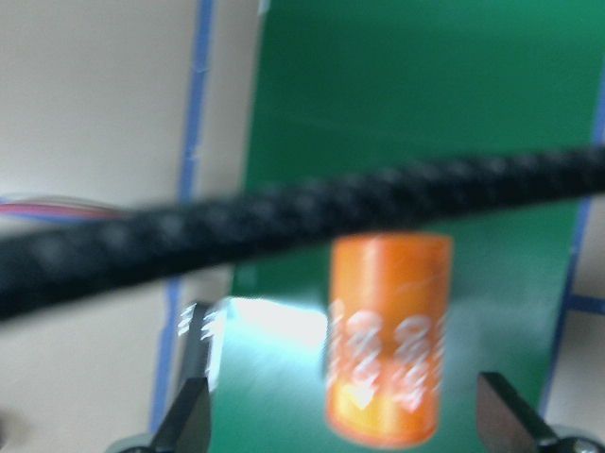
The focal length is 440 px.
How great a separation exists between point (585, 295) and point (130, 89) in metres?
0.309

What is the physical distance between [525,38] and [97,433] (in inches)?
13.42

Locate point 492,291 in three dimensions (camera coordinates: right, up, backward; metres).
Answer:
(0.087, -0.029, -0.204)

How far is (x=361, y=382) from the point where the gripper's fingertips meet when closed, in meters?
0.019

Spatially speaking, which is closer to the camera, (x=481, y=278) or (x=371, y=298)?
(x=371, y=298)

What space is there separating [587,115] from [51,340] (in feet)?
1.094

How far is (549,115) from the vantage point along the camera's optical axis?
0.196 meters

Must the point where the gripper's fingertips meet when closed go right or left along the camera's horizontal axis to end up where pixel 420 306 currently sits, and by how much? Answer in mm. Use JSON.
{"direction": "right", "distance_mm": 33}

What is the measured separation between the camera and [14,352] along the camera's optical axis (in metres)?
0.292

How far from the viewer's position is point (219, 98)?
0.891ft

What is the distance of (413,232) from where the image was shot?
198mm

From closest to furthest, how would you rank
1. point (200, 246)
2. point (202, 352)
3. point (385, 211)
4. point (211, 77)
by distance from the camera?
point (200, 246), point (385, 211), point (202, 352), point (211, 77)

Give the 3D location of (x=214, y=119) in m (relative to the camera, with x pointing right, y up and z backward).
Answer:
(-0.057, 0.068, -0.273)

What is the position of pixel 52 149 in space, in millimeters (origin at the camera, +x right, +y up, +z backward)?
(-161, 50, -279)

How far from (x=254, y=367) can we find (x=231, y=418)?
2.8cm

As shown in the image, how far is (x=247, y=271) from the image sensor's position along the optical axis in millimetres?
207

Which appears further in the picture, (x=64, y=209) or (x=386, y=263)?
(x=64, y=209)

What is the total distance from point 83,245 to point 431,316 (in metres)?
0.132

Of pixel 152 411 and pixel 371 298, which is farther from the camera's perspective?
pixel 152 411

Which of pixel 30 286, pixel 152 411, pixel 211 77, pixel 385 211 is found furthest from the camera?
pixel 152 411

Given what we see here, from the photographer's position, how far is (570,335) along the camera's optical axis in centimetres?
27.1

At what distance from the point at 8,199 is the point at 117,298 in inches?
3.75

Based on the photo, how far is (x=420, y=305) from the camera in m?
0.173

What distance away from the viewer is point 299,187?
0.193m

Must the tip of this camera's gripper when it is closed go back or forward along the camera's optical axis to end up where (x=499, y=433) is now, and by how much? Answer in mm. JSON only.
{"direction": "back", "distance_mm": 34}

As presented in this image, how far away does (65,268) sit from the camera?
146 millimetres

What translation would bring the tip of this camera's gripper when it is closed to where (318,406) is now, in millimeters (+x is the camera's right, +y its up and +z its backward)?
(-6, -29, -53)
